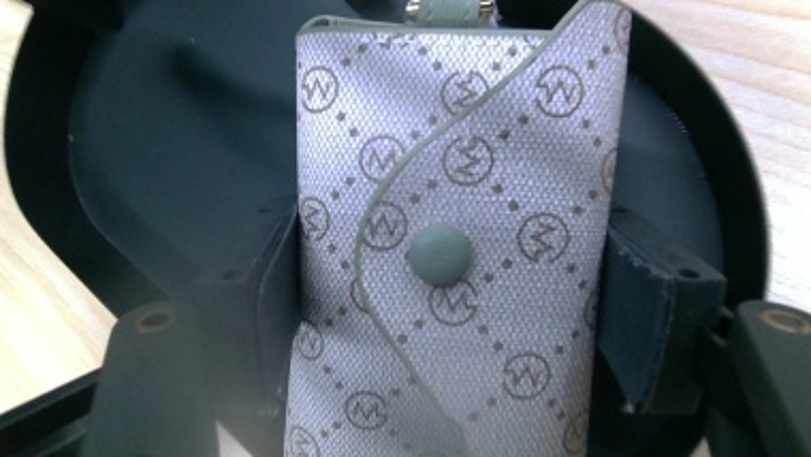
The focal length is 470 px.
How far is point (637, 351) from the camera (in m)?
0.075
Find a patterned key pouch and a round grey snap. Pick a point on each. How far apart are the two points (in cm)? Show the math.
Patterned key pouch: pixel (459, 120), depth ≈ 7.6 cm
Round grey snap: pixel (440, 242), depth ≈ 7.8 cm
Offset across the image ≈ 2.0 cm
Depth offset = 7.8 - 7.6 = 0.2 cm
Distance = √(offset across the image² + depth offset²) = √(2.0² + 0.2²) = 2.0 cm
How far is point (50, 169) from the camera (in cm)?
21.9
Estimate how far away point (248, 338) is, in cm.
6.9
